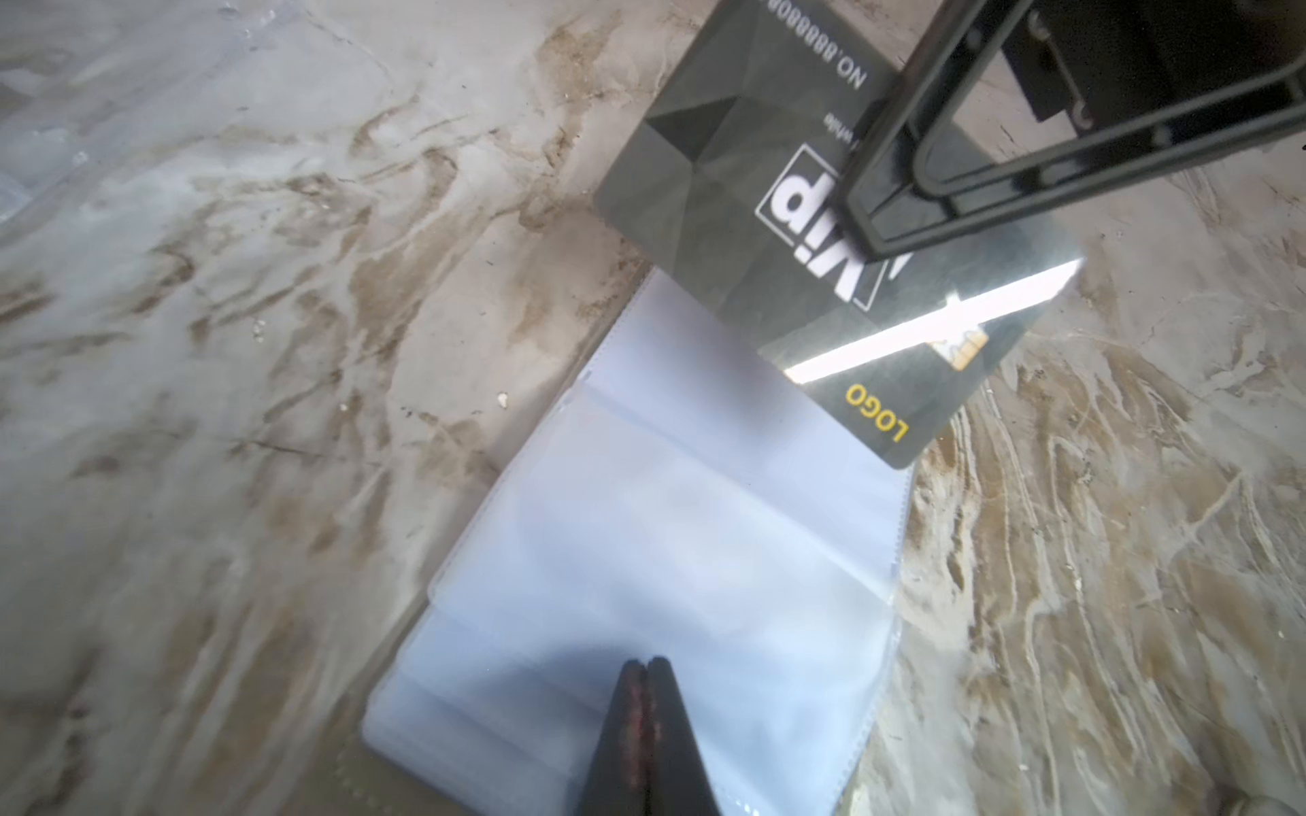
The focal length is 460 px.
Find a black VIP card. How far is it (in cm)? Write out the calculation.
Pixel: (886, 335)
Endpoints: (672, 75), (999, 359)
Apparent size = √((999 − 672)² + (359 − 75)²) = 433 px
True size ≈ 9.6 cm
Distance = focal length × true size ÷ apparent size = 460 × 9.6 ÷ 433 = 10.2 cm
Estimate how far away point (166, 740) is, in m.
0.080
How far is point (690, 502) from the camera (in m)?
0.116
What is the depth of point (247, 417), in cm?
10.2
